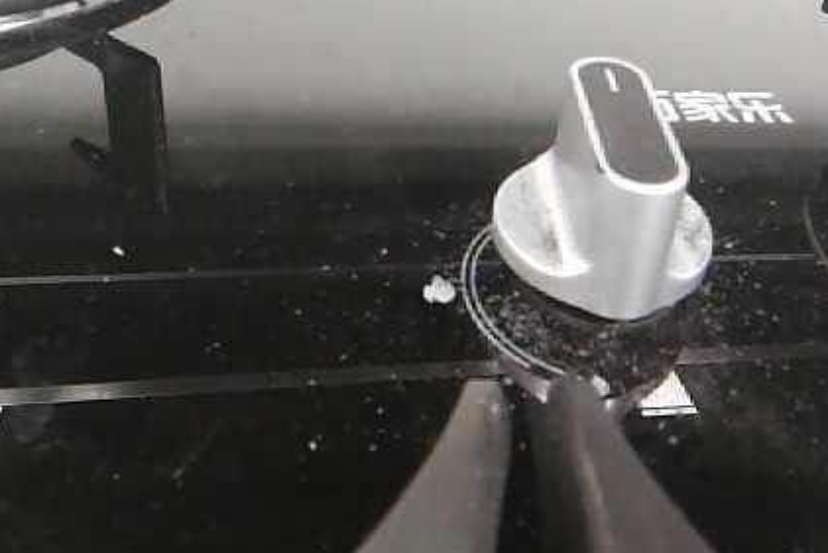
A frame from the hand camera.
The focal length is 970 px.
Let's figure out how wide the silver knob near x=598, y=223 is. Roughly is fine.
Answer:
4cm
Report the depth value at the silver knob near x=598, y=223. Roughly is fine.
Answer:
17cm
